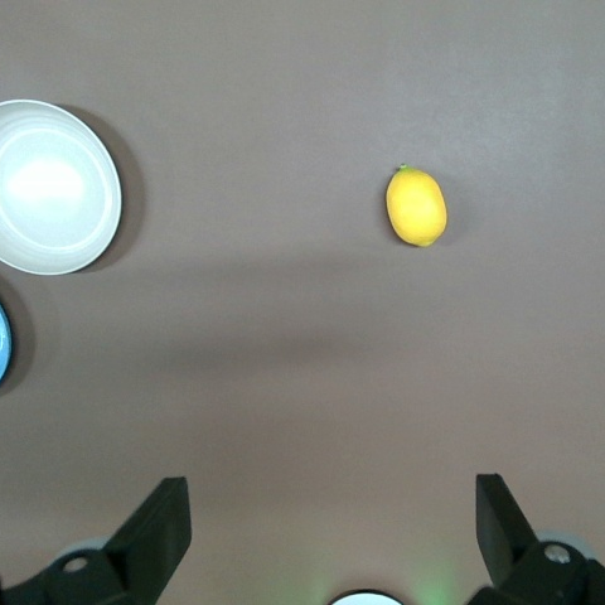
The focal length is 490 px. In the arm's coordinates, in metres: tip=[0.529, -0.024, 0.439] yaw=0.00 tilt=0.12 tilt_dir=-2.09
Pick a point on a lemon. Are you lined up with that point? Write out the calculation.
Lemon: pixel (415, 201)
Going straight down, the gripper lands at: (374, 275)
Offset right in the picture ≈ 0.045 m
Offset up in the picture ≈ 0.088 m
Picture right, in the arm's axes = (cos(yaw), sin(yaw)) = (cos(0.00), sin(0.00)) = (1.000, 0.000)
Picture up, in the arm's axes = (-sin(yaw), cos(yaw)) = (0.000, 1.000)
Move = offset right × picture right + offset up × picture up = 0.045 × (1.000, 0.000) + 0.088 × (0.000, 1.000) = (0.045, 0.088) m
Goal = tip + move = (0.529, -0.024) + (0.045, 0.088) = (0.574, 0.064) m
Distance to move = √(0.045² + 0.088²) = 0.099 m
Lined up (within 0.02 m)? 0.099 ≥ 0.02, so no
